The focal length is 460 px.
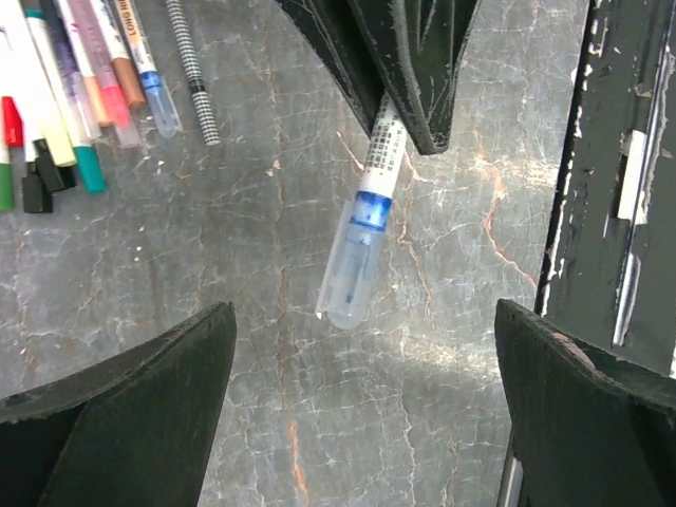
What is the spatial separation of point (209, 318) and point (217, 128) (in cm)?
22.7

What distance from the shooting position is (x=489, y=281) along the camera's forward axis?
0.34 meters

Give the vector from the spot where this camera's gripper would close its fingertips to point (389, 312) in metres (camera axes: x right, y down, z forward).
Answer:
(0.029, 0.024, 0.184)

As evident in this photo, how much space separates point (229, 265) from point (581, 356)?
266mm

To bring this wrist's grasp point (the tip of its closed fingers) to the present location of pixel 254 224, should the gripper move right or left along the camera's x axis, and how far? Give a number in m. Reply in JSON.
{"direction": "left", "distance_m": 0.067}

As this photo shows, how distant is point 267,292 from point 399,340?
102 mm

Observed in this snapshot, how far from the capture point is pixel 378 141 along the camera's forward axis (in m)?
0.14

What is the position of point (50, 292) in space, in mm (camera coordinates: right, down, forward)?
(-194, 26, 321)

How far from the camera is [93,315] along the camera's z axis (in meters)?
0.32

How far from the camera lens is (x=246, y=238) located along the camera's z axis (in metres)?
0.33

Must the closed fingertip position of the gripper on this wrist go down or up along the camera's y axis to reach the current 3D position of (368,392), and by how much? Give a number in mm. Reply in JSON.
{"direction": "down", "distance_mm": 83}

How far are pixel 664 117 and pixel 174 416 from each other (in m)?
0.40

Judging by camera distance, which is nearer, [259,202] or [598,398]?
[598,398]

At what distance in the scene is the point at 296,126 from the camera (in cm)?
32.7

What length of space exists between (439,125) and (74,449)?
0.420 ft

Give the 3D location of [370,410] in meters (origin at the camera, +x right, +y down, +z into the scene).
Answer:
(0.024, 0.115, 0.334)

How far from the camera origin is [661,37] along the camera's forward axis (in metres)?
0.34

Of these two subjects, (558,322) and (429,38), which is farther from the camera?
(558,322)

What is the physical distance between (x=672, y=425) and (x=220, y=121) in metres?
0.32

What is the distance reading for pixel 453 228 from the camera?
1.097 feet

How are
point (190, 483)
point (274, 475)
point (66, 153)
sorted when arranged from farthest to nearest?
1. point (274, 475)
2. point (66, 153)
3. point (190, 483)

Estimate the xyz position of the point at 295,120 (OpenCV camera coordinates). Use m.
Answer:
(-0.030, -0.094, 0.326)

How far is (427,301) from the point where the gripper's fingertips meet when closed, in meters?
0.20

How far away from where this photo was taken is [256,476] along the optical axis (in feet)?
1.08

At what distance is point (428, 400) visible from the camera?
0.34 m

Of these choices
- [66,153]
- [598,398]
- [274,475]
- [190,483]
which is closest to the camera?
[598,398]

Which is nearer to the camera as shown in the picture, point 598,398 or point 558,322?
point 598,398
